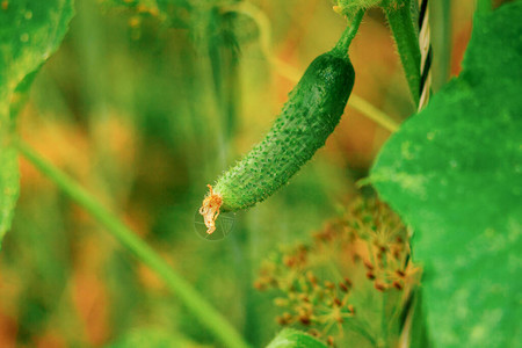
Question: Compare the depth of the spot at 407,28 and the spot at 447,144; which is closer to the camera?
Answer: the spot at 447,144

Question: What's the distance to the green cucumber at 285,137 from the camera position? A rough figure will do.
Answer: 36 centimeters

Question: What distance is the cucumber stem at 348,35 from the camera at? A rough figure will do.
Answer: 36 centimeters

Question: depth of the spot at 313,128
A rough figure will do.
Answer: 36 centimeters

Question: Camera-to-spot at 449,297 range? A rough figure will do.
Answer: 30 centimeters

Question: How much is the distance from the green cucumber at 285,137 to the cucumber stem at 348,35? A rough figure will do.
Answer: 5 centimeters

